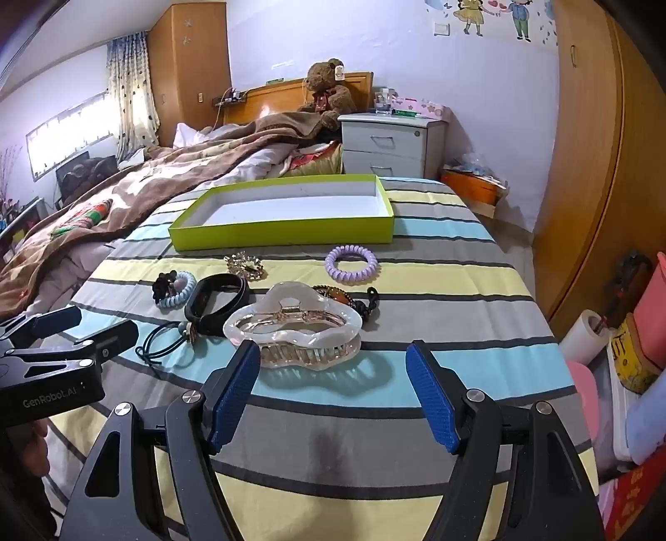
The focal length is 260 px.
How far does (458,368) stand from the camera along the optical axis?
15.6 cm

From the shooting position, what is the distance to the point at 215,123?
1816mm

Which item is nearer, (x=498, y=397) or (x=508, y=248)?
(x=498, y=397)

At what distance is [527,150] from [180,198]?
150.6cm

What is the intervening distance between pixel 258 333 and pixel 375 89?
1556 millimetres

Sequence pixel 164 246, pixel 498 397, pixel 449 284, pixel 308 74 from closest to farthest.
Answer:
1. pixel 498 397
2. pixel 449 284
3. pixel 164 246
4. pixel 308 74

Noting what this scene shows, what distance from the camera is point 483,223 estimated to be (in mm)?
1065

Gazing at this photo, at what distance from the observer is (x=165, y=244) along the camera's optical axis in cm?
31.3

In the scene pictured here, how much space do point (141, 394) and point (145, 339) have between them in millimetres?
59

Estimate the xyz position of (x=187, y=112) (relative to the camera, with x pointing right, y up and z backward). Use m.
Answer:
(-1.217, 1.414, -1.578)

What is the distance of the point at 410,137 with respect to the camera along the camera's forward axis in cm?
87.1

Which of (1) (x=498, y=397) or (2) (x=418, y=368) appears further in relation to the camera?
(1) (x=498, y=397)

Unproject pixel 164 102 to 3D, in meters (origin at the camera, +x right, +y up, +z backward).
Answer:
(-1.583, 1.681, -1.607)

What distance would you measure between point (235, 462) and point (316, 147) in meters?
1.212

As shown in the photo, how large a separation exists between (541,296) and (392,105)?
44.23 inches

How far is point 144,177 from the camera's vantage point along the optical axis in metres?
0.876

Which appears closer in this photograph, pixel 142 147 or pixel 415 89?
pixel 415 89

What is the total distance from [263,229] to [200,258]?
87 millimetres

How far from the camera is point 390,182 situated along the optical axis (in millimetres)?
436

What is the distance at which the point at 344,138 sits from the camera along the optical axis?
3.359ft

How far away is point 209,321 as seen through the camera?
183 millimetres

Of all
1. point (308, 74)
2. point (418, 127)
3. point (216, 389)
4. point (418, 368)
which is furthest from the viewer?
point (308, 74)

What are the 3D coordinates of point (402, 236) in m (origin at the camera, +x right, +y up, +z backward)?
(0.084, 0.050, -0.289)
